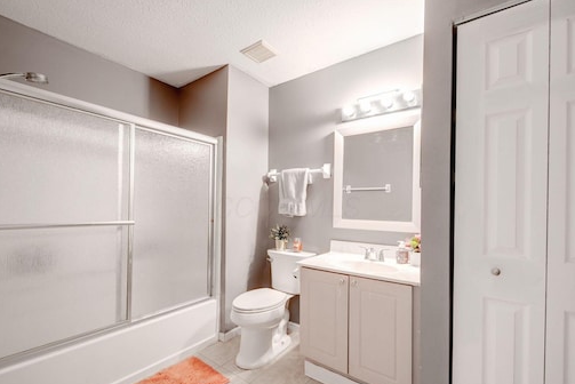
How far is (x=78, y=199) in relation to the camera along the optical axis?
61.8 inches

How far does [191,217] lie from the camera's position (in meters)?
2.18

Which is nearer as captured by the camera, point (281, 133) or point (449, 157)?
point (449, 157)

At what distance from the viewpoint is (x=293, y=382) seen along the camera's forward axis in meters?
1.69

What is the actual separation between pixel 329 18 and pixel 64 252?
2.17 meters

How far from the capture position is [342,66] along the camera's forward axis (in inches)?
90.6

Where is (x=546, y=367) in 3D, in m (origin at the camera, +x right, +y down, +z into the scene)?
(1.00, 0.68, 0.99)

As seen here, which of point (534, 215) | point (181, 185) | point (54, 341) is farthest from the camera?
point (181, 185)

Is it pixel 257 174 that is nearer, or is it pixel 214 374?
pixel 214 374

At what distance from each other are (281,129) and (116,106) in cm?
147

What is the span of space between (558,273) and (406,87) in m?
1.48

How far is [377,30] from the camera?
74.9 inches

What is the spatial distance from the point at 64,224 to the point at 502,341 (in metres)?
2.23

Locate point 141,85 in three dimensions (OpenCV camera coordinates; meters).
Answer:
(-1.38, -0.99, 2.53)

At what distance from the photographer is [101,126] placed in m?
1.69

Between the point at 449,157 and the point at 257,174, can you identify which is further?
the point at 257,174

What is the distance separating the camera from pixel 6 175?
1331 millimetres

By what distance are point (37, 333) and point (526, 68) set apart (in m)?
2.63

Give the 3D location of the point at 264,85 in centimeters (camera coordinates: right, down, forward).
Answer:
(-23, -105, 270)

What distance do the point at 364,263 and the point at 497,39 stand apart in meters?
1.40

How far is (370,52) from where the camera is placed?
7.07 feet

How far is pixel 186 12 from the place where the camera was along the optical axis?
5.77 ft

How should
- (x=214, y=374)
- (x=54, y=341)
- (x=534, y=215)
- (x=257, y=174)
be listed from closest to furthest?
1. (x=534, y=215)
2. (x=54, y=341)
3. (x=214, y=374)
4. (x=257, y=174)
